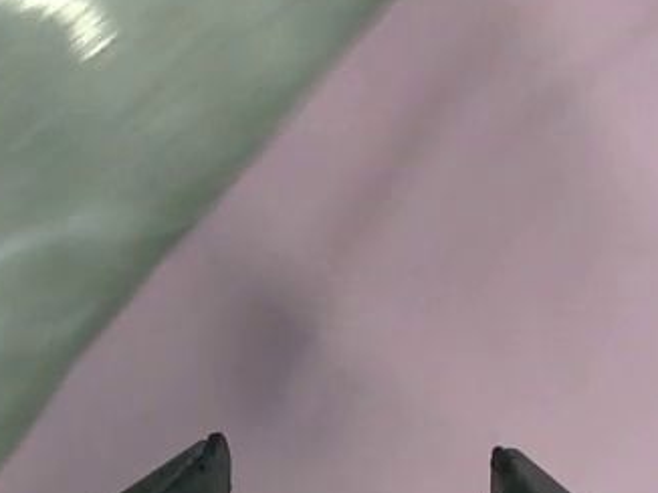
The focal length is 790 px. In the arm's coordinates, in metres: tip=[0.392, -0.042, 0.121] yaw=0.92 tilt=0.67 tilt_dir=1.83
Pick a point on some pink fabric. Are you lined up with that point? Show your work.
Pink fabric: at (545, 231)
Going straight down, the gripper lands at: (211, 300)
Offset right in the picture ≈ 0.124 m
Offset up in the picture ≈ 0.013 m
Picture right, in the arm's axes = (cos(yaw), sin(yaw)) = (cos(0.92), sin(0.92)) = (0.606, 0.796)
Picture up, in the arm's axes = (-sin(yaw), cos(yaw)) = (-0.796, 0.606)
Move = offset right × picture right + offset up × picture up = 0.124 × (0.606, 0.796) + 0.013 × (-0.796, 0.606) = (0.065, 0.107) m
Goal = tip + move = (0.392, -0.042) + (0.065, 0.107) = (0.457, 0.065) m
Length of the move = √(0.065² + 0.107²) = 0.125 m
Lined up (within 0.02 m)? 0.125 ≥ 0.02, so no
